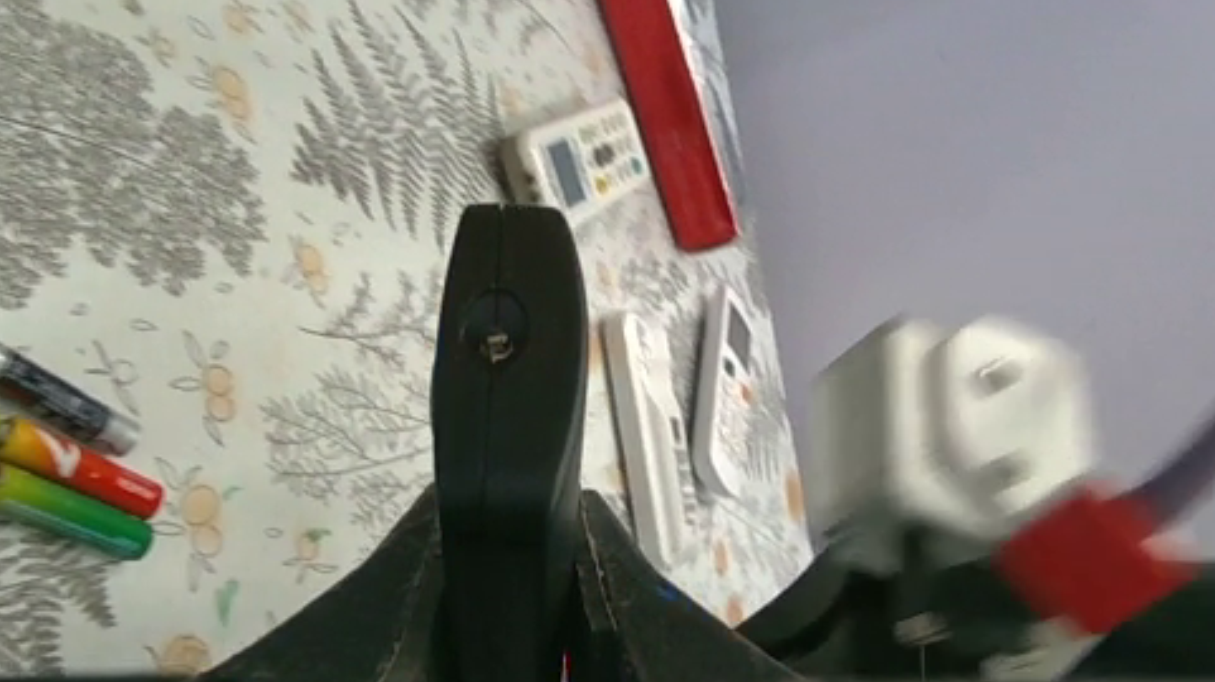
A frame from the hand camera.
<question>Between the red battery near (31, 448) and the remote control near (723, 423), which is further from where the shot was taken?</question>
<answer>remote control</answer>
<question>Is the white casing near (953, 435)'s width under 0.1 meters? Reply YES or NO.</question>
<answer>YES</answer>
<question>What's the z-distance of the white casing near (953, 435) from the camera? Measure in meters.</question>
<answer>0.17</answer>
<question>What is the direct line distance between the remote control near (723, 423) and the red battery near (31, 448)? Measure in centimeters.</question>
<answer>43</answer>
